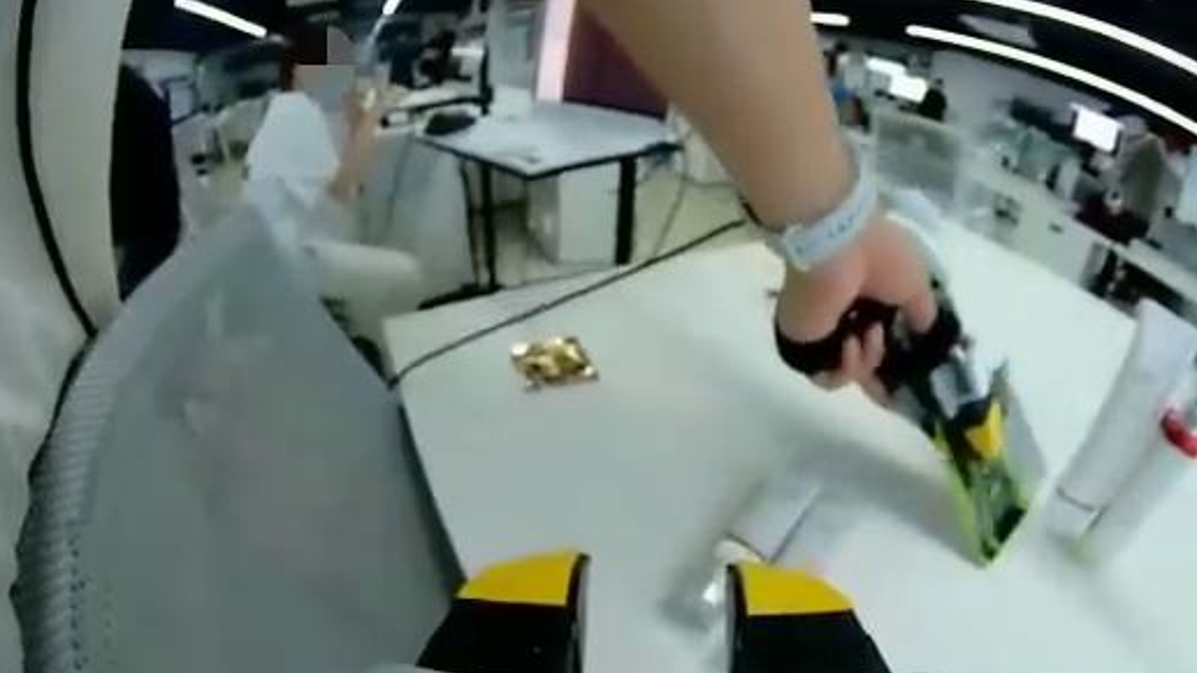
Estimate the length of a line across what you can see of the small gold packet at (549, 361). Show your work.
Actual size ≈ 6.2 cm
Edges: (516, 366), (588, 357)
Apparent size = √((588 − 516)² + (366 − 357)²) = 73 px
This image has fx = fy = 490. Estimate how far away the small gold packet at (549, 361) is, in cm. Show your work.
Distance = focal length × actual size ÷ apparent size = 490 × 6.2 ÷ 73 = 41.6 cm
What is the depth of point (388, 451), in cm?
30.0
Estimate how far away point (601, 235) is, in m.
2.087
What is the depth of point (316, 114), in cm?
96.7
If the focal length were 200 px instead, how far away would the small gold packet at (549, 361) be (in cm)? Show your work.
Distance = focal length × actual size ÷ apparent size = 200 × 6.2 ÷ 73 = 17.0 cm
